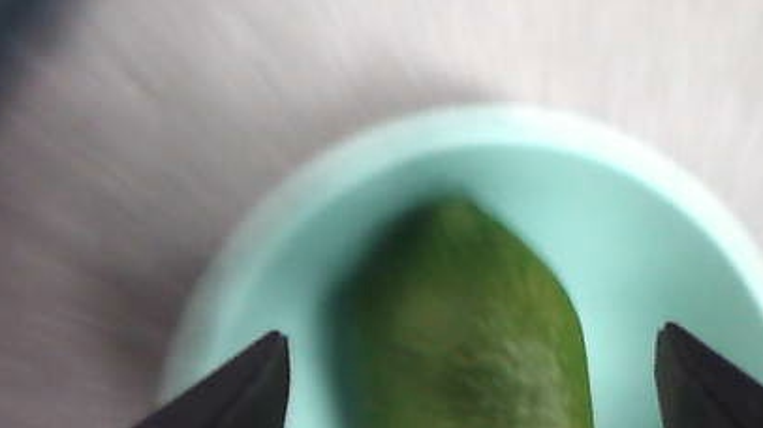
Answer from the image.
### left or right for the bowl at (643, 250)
right

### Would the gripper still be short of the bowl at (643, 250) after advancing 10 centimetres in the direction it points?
no

